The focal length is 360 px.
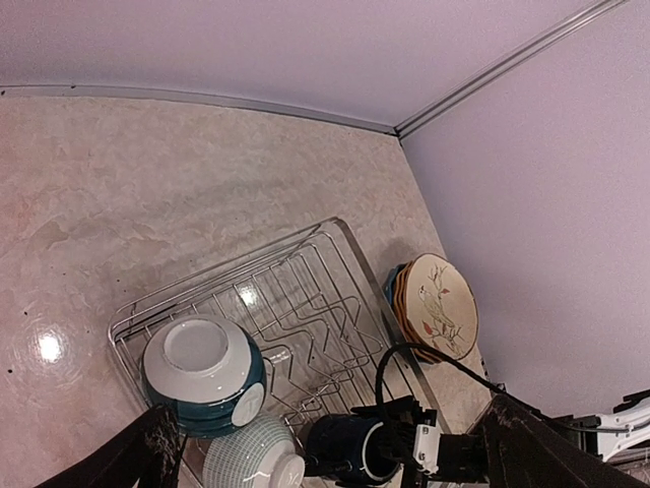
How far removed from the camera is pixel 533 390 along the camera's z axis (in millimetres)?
759

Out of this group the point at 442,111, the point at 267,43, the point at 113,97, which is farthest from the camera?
the point at 442,111

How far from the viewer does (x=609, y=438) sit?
0.273 m

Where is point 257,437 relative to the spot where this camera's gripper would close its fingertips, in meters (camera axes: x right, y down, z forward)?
(-0.060, 0.115, 0.181)

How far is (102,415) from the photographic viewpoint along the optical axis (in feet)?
0.913

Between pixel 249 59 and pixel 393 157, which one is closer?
pixel 249 59

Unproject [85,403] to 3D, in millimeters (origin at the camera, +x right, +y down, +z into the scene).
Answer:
(-235, 154, 272)

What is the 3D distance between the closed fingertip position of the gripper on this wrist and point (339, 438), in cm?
30.8

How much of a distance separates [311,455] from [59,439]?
27.3cm

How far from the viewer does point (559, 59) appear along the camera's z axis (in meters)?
0.627

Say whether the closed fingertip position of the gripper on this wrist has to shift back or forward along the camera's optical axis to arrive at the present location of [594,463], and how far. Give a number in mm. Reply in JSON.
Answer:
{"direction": "back", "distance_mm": 43}

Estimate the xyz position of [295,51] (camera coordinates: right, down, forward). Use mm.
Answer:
(-49, -304, 510)

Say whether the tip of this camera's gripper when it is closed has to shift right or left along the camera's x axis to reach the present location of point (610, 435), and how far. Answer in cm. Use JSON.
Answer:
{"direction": "right", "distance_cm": 32.0}

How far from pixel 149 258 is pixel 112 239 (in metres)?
0.049

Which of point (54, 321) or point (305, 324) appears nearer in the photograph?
point (54, 321)

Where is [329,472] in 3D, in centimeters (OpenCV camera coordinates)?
(0.4, 25.1, 34.2)

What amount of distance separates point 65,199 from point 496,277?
2.863ft

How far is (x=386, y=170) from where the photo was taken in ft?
2.569

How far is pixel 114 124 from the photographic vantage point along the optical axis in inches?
15.43

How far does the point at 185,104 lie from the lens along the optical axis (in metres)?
0.479

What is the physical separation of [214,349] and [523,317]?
2.514ft

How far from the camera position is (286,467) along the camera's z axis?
0.891ft

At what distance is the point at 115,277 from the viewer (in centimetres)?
34.0

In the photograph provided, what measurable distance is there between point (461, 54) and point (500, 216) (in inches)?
15.22

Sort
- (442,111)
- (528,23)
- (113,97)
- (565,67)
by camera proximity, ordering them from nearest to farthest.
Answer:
(113,97) < (528,23) < (565,67) < (442,111)

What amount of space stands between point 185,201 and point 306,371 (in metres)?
0.272
